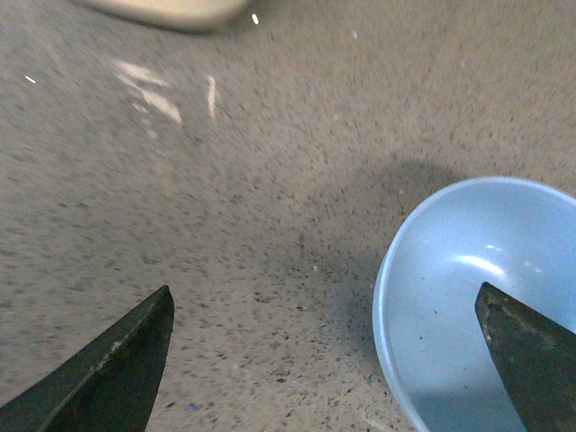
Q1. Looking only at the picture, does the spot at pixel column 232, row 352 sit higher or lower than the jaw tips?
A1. The spot at pixel column 232, row 352 is lower in the picture.

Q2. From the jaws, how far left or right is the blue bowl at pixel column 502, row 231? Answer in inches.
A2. Roughly 4 inches to the right for the blue bowl at pixel column 502, row 231.

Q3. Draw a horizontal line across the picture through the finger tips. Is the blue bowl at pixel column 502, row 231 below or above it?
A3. In the picture, the blue bowl at pixel column 502, row 231 is above the finger tips.

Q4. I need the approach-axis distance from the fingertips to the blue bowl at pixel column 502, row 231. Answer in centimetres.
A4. 9 centimetres forward.

